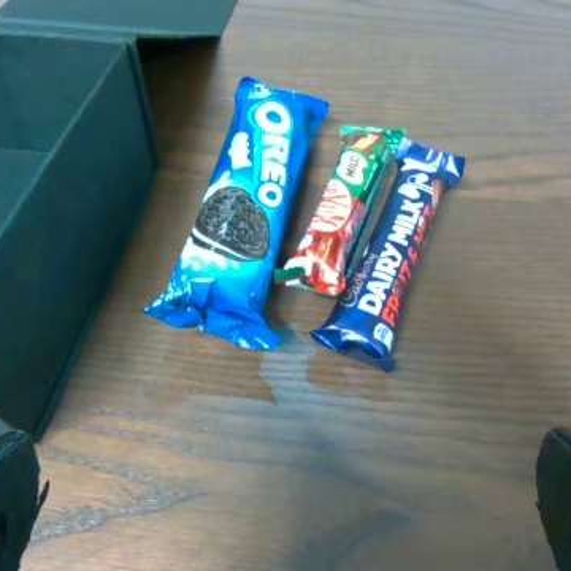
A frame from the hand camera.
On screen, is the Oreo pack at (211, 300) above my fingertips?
Yes.
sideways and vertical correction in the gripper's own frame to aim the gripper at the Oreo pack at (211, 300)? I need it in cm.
Move the gripper 2.9cm left and 2.4cm down.
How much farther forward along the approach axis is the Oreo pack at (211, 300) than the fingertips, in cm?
Around 11.9cm forward.
